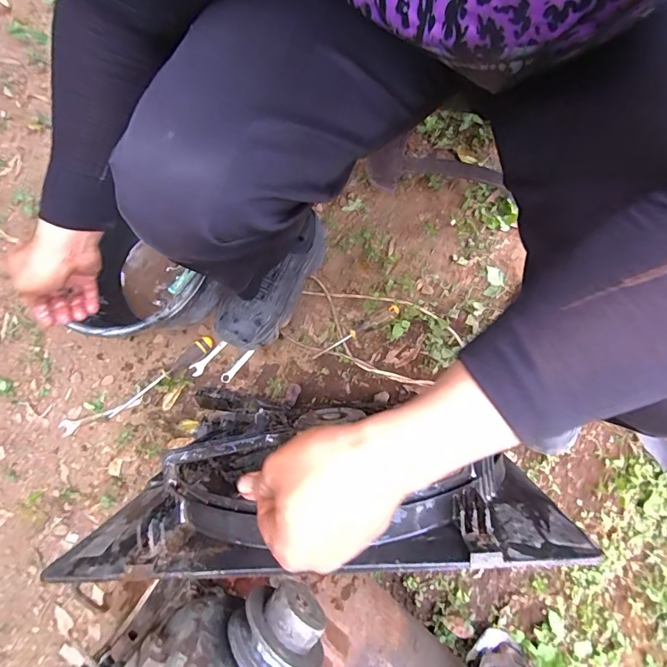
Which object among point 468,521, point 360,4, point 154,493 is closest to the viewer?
point 360,4

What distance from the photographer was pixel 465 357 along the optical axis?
235 millimetres

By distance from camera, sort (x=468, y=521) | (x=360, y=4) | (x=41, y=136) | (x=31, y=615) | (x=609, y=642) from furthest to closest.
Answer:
1. (x=41, y=136)
2. (x=31, y=615)
3. (x=609, y=642)
4. (x=468, y=521)
5. (x=360, y=4)

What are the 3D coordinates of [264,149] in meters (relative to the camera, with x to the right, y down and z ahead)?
(-0.051, -0.136, 0.304)

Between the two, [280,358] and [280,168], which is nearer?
[280,168]

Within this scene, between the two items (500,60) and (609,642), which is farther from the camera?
(609,642)

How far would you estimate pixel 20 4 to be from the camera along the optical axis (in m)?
0.85

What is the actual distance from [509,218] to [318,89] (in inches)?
21.72

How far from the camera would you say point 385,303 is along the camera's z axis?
2.494 feet

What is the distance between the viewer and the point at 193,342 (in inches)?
30.49

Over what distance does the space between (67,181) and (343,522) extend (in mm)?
427

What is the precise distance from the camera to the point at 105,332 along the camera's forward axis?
58.5 cm

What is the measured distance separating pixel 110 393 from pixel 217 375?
0.21 m

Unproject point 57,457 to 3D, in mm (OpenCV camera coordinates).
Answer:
(-517, 233, 770)

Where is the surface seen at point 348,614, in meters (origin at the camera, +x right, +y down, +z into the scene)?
(0.018, 0.331, 0.484)

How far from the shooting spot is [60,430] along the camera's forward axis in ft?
2.55

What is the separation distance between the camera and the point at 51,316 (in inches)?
20.76

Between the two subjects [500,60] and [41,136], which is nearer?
[500,60]

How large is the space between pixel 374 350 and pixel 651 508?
1.709 feet

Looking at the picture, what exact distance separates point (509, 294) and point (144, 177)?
2.134 feet

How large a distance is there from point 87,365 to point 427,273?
0.68 meters

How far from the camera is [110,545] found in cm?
38.0

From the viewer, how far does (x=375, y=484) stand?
0.803 ft
